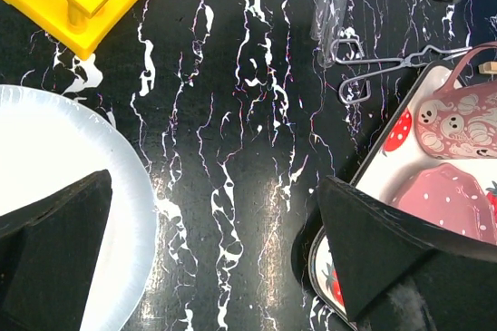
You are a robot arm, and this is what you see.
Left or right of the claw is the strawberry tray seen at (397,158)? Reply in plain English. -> Right!
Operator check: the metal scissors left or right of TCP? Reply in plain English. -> It's right for the metal scissors.
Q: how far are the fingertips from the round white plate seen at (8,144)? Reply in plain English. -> Looks like 19 cm.
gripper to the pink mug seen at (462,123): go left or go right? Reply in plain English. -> Right!
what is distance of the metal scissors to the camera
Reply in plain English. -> It's about 46 cm away.
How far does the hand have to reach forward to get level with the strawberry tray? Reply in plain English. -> Looks like 18 cm.
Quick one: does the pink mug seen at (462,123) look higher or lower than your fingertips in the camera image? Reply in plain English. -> In the camera image, the pink mug seen at (462,123) appears higher than the fingertips.
